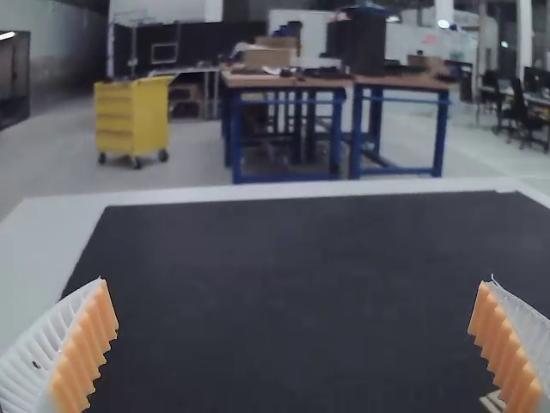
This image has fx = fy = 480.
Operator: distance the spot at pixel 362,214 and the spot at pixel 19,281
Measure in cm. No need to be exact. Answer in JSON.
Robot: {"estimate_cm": 66}
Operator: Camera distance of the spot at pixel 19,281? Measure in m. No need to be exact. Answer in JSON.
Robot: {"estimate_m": 0.61}
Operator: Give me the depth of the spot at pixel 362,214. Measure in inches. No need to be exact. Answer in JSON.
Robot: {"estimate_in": 37}
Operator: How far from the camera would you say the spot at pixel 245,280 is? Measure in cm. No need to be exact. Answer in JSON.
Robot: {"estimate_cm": 66}
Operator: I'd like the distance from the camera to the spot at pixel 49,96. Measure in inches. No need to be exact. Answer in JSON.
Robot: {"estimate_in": 293}
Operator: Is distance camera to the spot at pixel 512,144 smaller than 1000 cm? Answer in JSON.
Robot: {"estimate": true}
